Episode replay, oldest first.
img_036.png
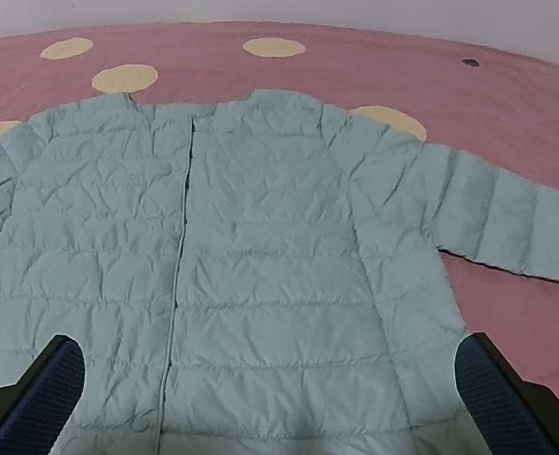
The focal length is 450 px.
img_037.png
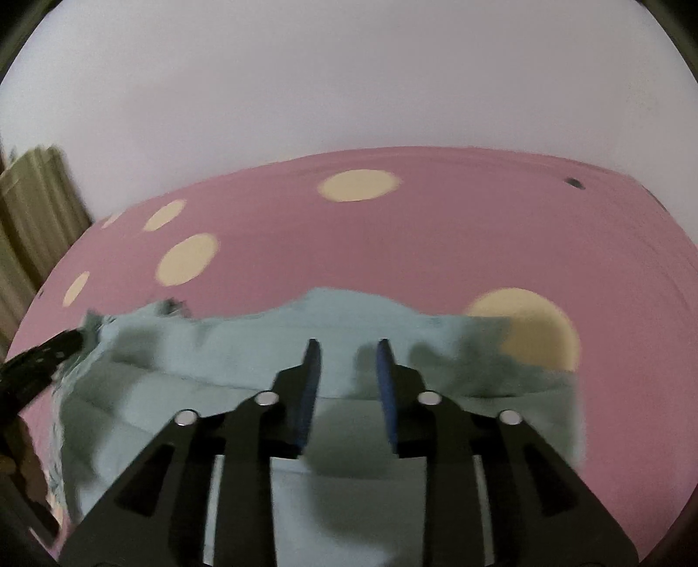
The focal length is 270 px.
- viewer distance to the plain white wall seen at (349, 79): 38.3 centimetres.
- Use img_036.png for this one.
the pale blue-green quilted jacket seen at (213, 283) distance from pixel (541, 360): 26.6 centimetres.
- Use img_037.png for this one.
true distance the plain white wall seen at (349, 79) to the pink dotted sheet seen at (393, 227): 32.2 centimetres.
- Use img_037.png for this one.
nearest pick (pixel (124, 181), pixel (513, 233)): Pixel (513, 233).
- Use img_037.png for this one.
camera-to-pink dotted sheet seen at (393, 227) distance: 28.7 centimetres.
